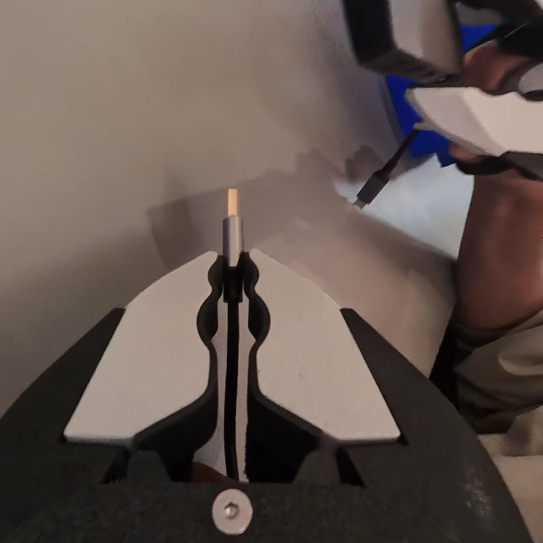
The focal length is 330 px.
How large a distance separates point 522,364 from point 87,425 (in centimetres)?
46.8

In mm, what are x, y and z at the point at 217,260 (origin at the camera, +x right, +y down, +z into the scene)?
(-20, -4, 117)

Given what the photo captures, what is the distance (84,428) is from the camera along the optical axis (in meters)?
0.060

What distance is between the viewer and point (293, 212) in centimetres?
22.5

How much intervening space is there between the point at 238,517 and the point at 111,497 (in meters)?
0.019

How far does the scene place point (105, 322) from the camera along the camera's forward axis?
0.085 meters

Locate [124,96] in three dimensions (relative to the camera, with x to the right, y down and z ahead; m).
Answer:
(-0.068, -0.079, 0.147)

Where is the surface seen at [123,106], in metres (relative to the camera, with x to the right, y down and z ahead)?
(-0.068, -0.075, 0.146)

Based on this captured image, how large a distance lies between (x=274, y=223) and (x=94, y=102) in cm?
11.4

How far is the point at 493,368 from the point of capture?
416 mm

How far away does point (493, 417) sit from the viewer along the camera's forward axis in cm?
45.1

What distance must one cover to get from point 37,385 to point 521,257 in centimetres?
39.8

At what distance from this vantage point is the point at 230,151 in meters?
0.191

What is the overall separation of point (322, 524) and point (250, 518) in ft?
0.034

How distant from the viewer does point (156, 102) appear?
159 mm

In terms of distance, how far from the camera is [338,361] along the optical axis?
8.0 cm

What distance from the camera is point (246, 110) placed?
20.6 centimetres
